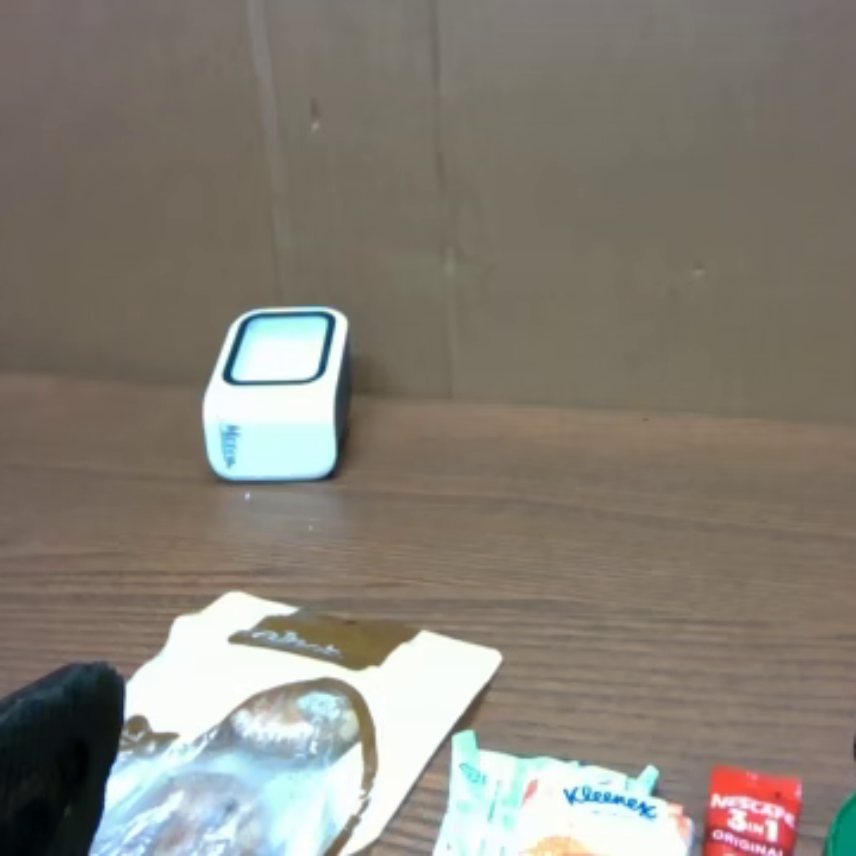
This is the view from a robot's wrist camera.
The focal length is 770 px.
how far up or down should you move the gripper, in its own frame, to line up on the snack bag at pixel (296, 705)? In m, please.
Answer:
You'd move 0.184 m down.
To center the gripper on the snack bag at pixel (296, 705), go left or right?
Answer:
The answer is left.
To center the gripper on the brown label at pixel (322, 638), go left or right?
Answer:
The answer is left.
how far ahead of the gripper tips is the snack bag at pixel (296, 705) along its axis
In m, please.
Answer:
0.187 m in the pointing direction.
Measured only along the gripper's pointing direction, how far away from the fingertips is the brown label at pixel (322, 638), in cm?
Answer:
Around 23.0 cm forward.
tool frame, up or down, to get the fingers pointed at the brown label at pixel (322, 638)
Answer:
It's down in the gripper's frame.
